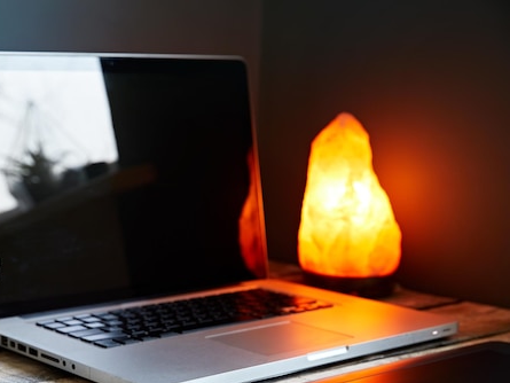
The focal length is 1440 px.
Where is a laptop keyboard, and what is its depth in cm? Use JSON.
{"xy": [177, 317], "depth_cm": 122.6}
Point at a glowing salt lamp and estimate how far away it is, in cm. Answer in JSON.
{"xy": [346, 216], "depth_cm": 138.3}
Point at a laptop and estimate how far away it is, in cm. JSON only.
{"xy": [139, 224], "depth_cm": 131.4}
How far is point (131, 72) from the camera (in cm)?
131.3
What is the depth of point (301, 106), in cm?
155.2
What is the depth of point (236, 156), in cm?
137.9
